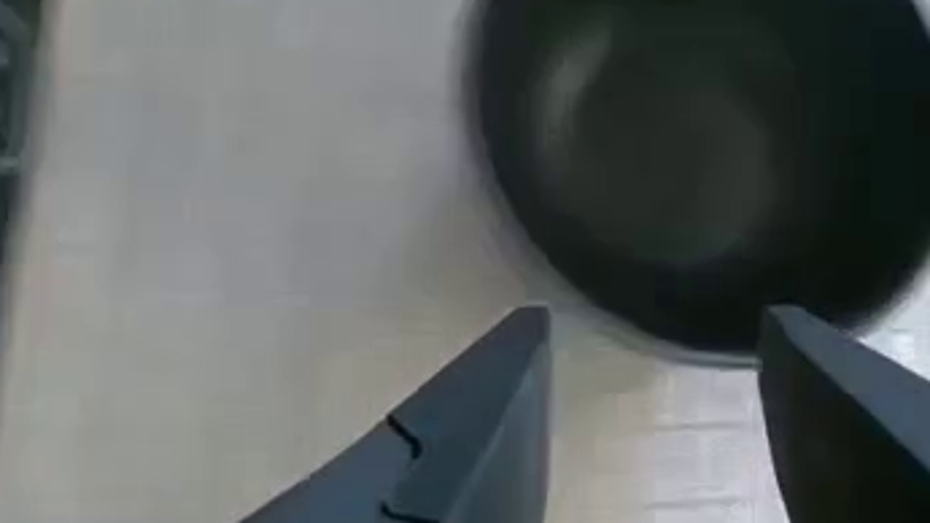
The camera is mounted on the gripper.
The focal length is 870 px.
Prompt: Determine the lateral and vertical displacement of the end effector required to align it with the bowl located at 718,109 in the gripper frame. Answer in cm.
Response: right 3.5 / down 2.4

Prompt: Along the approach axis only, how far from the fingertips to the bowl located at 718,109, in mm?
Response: 199

